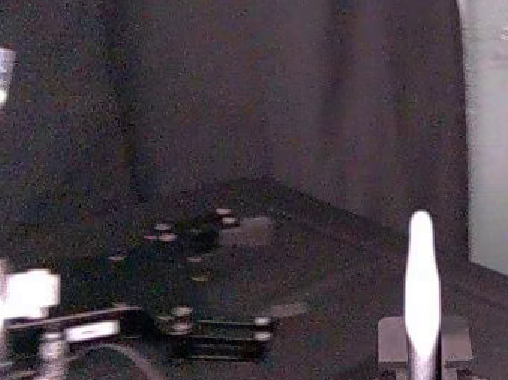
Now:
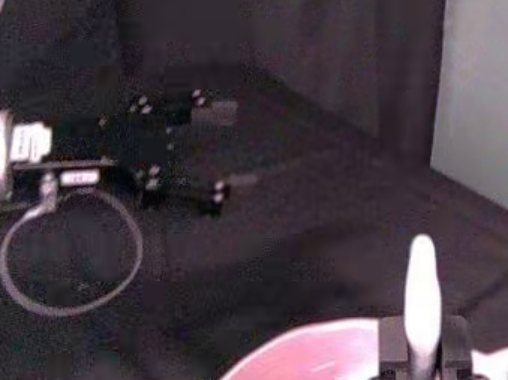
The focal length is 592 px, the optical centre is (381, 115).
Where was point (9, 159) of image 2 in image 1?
[5, 317]
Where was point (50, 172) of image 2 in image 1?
[55, 328]
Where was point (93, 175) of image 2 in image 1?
[109, 326]
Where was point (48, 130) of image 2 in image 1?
[54, 277]
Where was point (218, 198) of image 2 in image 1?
[261, 336]
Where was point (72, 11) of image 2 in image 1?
[77, 139]
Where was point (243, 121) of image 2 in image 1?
[277, 240]
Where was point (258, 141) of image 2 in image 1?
[289, 260]
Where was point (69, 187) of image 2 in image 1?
[81, 344]
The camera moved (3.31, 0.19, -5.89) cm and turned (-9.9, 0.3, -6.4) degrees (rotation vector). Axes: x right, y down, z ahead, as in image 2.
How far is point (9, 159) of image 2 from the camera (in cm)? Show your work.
In image 1: (5, 317)
Lens distortion: small
With the camera's turn undone = (5, 317) rotated by (9.9, -0.3, 6.4) degrees = (0, 168)
Shift in x = 0 - 9 = -9 px, too small to triangulate
Depth ≈ 34.9 cm
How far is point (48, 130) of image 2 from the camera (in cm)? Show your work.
In image 1: (54, 277)
Lens distortion: small
With the camera's turn undone = (54, 277) rotated by (9.9, -0.3, 6.4) degrees = (49, 135)
Shift in y = 135 - 130 = 5 px, too small to triangulate
Depth ≈ 37.3 cm
